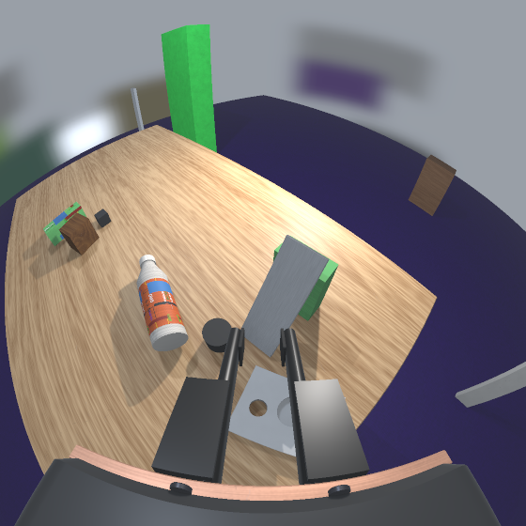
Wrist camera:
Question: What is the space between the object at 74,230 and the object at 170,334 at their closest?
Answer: ~18.9 cm

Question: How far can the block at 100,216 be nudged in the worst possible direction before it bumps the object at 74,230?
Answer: ~2.6 cm

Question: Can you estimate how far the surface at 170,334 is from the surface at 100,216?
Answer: ~38.5 cm

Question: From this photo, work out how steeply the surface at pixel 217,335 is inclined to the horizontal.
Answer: ~0 degrees

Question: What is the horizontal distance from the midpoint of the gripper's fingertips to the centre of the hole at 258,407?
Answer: ~2.2 cm

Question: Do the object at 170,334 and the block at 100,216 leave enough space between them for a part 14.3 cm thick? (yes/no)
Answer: Yes

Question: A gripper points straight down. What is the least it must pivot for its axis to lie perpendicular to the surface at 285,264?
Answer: ~54 degrees

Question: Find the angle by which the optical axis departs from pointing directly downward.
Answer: ~39 degrees

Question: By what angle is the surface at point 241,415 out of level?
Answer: ~0 degrees

